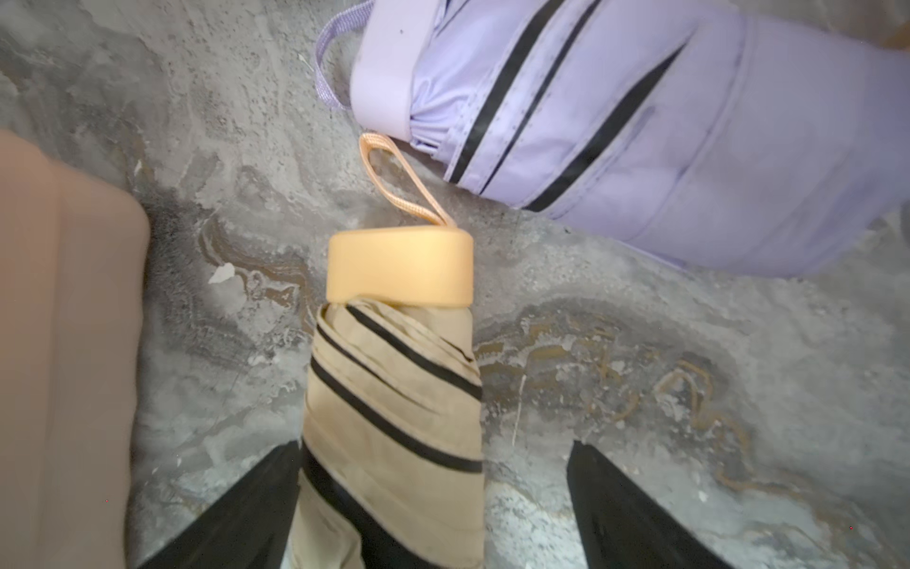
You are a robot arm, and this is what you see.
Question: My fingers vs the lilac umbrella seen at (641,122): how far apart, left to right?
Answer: Should be 0.054 m to the right.

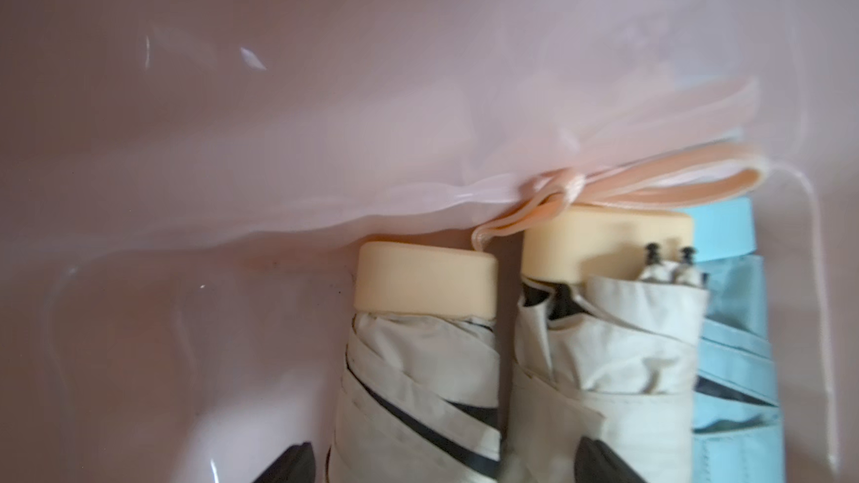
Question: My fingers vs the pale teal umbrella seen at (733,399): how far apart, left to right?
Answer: Should be 0.113 m to the right.

